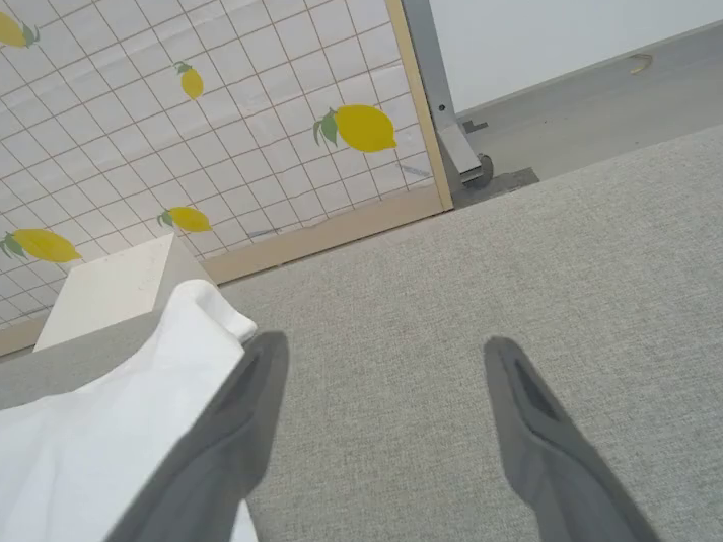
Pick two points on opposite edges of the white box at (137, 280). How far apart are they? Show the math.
Actual size: about 25.7 cm
Edges: (51, 311), (197, 260)
Apparent size = sqrt((197 - 51)^2 + (311 - 260)^2) = 155 px
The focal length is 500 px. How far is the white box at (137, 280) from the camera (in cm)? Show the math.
Distance from the camera = focal length * actual size / apparent size = 500 * 25.7 / 155 = 82.9 cm
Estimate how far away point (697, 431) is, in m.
0.18
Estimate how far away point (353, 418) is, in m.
0.23
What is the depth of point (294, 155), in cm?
79.1
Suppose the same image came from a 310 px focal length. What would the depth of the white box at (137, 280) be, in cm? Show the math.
Distance from the camera = focal length * actual size / apparent size = 310 * 25.7 / 155 = 51.4 cm
